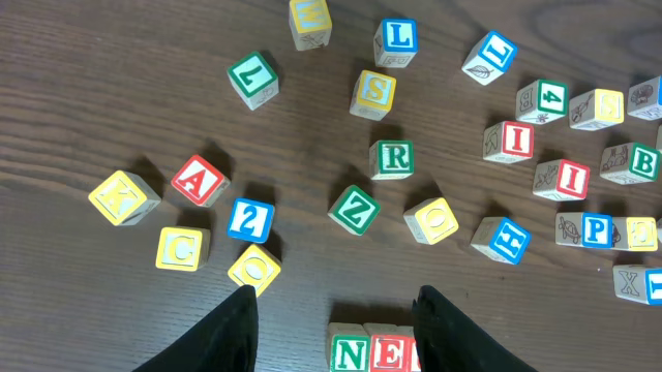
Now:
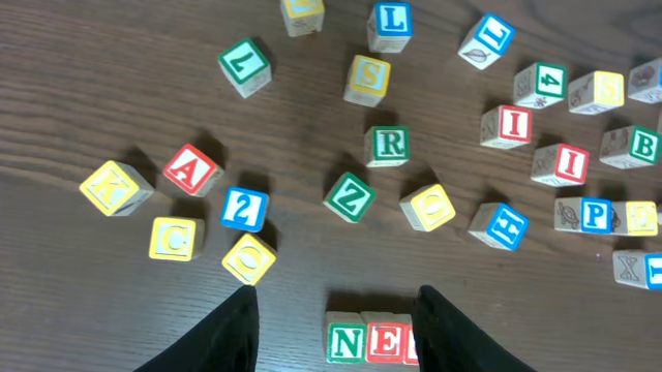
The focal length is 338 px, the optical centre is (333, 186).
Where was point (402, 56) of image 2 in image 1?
[408, 71]
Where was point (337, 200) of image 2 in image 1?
[343, 213]
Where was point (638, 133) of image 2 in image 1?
[638, 150]
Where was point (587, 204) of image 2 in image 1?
[588, 219]
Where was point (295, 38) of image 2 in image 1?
[302, 52]
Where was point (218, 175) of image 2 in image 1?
[225, 186]
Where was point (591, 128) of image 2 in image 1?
[591, 144]
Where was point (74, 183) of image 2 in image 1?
[83, 192]
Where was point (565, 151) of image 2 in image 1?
[566, 167]
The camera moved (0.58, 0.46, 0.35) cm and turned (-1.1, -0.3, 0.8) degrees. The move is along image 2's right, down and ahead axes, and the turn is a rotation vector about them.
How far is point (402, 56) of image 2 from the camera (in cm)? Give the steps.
Same point in image 1: (408, 71)
Lens distortion: small
With the camera's turn undone = (408, 71) rotated by (1.1, 0.3, -0.8) degrees = (409, 63)
Shift in x = 409 - 402 = 7 px, too small to triangulate
Estimated depth ≈ 31.0 cm
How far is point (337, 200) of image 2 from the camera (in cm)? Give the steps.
Same point in image 1: (343, 213)
Lens distortion: small
With the camera's turn undone = (343, 213) rotated by (1.1, 0.3, -0.8) degrees = (345, 206)
Shift in x = 345 - 337 = 8 px, too small to triangulate
Estimated depth ≈ 26.2 cm
